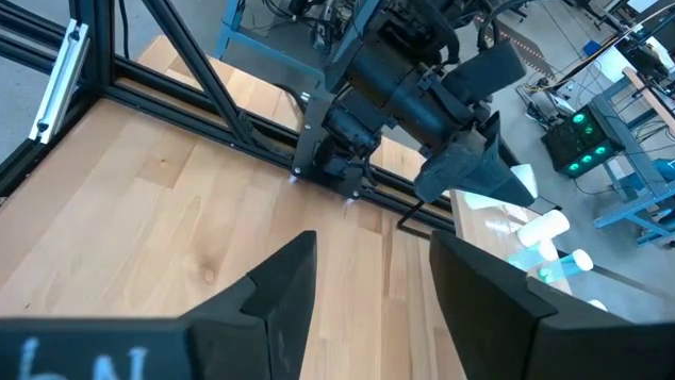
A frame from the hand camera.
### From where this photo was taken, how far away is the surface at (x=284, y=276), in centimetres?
Roughly 7.2 centimetres from the viewpoint.

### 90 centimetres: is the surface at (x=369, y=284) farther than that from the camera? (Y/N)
N.

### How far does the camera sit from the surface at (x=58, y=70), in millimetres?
403 millimetres, roughly.

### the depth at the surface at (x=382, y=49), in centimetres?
That's 29.5 centimetres.

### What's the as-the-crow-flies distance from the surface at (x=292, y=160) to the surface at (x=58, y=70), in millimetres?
That's roughly 321 millimetres.

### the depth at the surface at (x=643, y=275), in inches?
The surface at (x=643, y=275) sits about 114.9 inches away.

